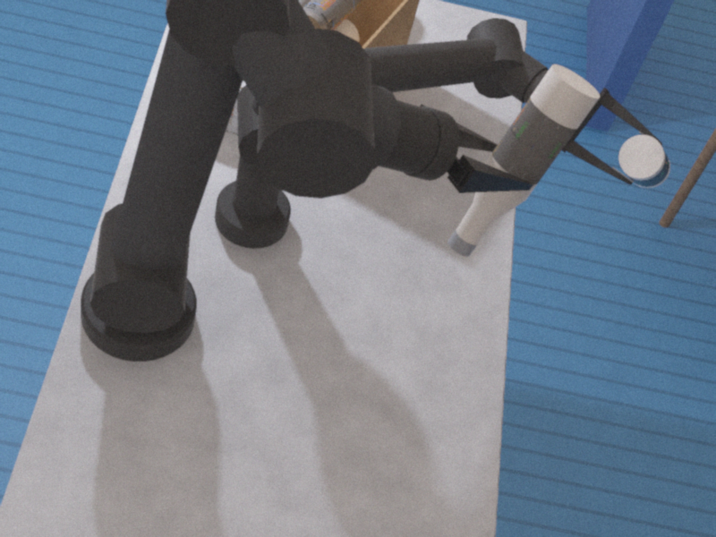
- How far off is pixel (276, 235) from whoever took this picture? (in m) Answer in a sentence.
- The z-distance from the camera to pixel (276, 235) is 1.61 m.
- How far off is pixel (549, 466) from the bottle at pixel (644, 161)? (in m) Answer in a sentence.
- The vector from the bottle at pixel (644, 161) to pixel (549, 466) has a length of 1.14 m.
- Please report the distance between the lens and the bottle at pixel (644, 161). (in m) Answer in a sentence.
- Seen from the camera, the bottle at pixel (644, 161) lies at a depth of 1.56 m.
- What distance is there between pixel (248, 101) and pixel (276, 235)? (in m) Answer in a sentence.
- The straight-line distance between pixel (248, 101) and pixel (276, 235) is 0.21 m.
